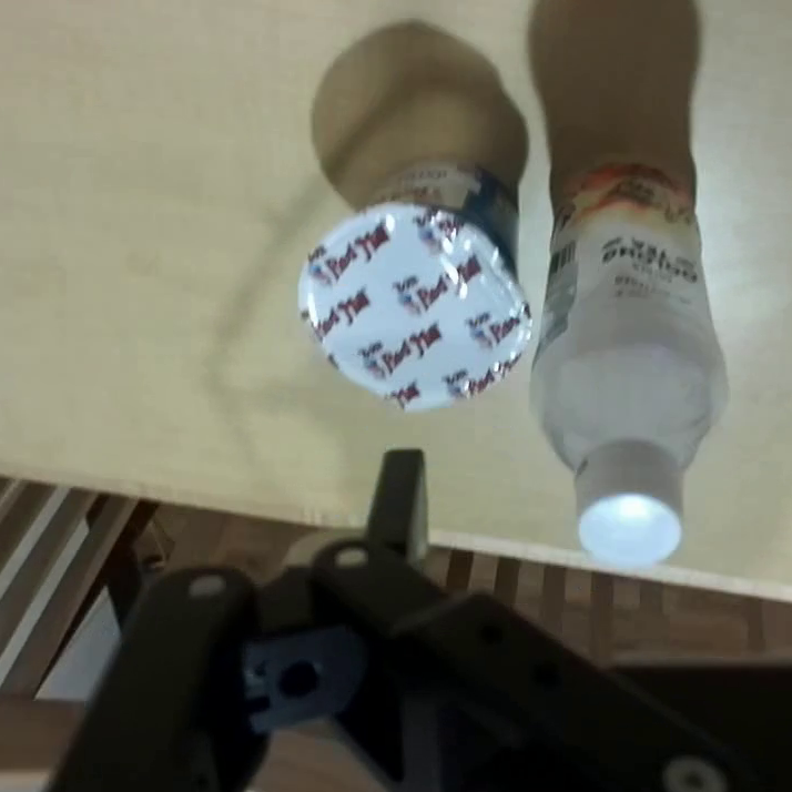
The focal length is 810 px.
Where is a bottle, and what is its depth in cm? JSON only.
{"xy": [628, 362], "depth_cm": 25.0}
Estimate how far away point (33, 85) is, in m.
0.384
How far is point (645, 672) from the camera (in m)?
0.096
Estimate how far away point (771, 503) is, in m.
0.498
